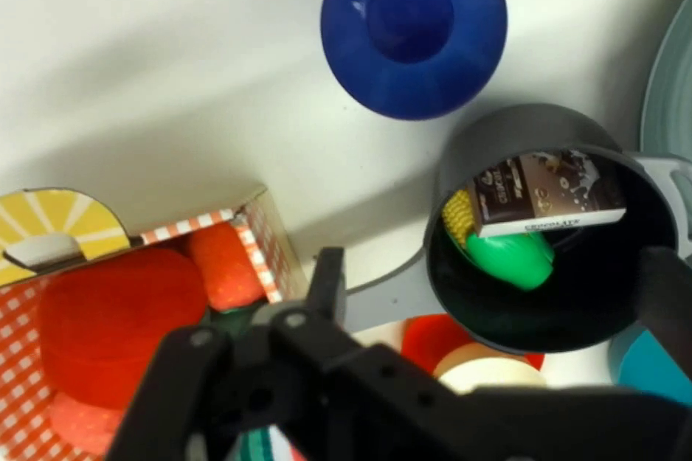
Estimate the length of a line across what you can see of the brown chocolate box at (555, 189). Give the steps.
True size: about 7.6 cm
Edges: (470, 200), (617, 182)
Size in the image = sqrt((617 - 470)^2 + (200 - 182)^2) = 148 px
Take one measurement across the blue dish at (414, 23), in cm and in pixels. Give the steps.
True size: about 7.6 cm
Edges: (321, 24), (506, 24)
Size in the image = 506 - 321 = 185 px
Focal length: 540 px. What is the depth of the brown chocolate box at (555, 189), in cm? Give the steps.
Depth = focal length * true size / size in the image = 540 * 7.6 / 148 = 27.7 cm
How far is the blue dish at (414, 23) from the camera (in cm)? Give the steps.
Depth = focal length * true size / size in the image = 540 * 7.6 / 185 = 22.2 cm
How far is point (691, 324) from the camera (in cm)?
13.1
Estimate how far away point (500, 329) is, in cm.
28.8
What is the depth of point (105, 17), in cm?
30.2
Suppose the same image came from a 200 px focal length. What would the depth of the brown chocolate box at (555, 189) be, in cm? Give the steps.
Depth = focal length * true size / size in the image = 200 * 7.6 / 148 = 10.3 cm
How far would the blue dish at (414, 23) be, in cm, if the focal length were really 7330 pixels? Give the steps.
Depth = focal length * true size / size in the image = 7330 * 7.6 / 185 = 301.1 cm
